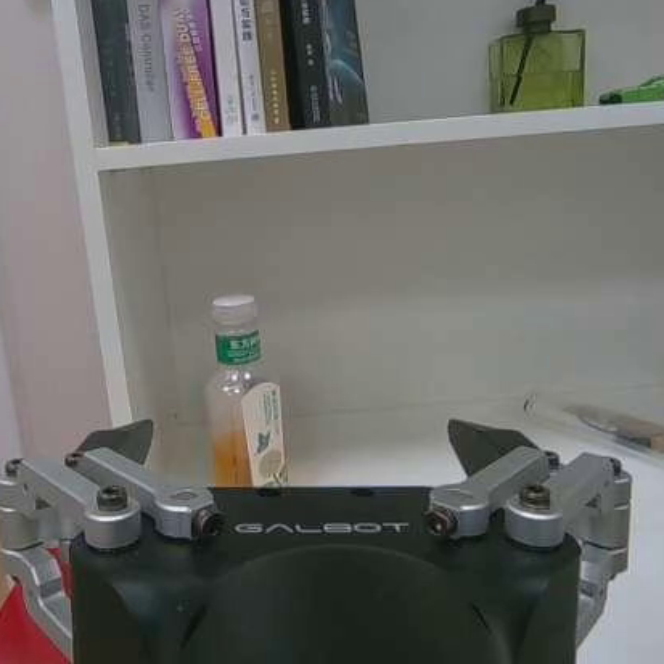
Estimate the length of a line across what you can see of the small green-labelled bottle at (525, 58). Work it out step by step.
True size ≈ 9.9 cm
Endpoints: (489, 58), (584, 58)
Apparent size = 584 - 489 = 95 px
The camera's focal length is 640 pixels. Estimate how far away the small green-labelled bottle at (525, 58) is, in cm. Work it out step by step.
Depth = focal length × true size / apparent size = 640 × 9.9 / 95 = 66.7 cm
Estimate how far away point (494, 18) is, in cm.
71.5
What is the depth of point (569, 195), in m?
0.754
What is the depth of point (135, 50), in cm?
56.6
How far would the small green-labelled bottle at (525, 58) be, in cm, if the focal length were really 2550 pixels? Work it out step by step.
Depth = focal length × true size / apparent size = 2550 × 9.9 / 95 = 265.7 cm
